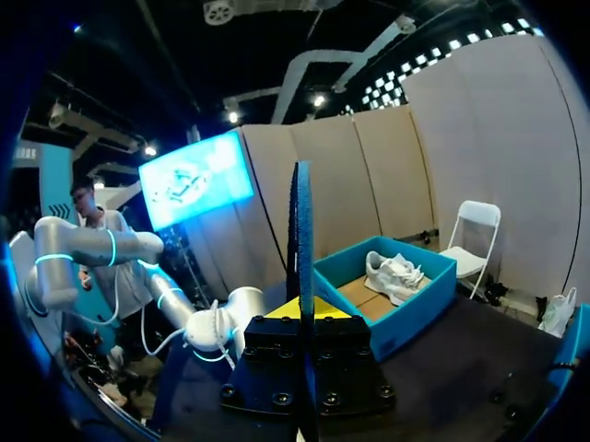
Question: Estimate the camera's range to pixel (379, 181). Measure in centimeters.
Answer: approx. 233.6 centimeters

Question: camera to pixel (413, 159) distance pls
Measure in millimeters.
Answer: approx. 2169 millimeters

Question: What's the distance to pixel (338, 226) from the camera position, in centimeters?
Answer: approx. 242.6 centimeters

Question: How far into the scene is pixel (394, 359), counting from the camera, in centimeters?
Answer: approx. 33.8 centimeters

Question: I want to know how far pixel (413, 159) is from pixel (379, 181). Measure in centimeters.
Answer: approx. 57.5 centimeters

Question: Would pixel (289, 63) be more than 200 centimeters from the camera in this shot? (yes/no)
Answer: yes

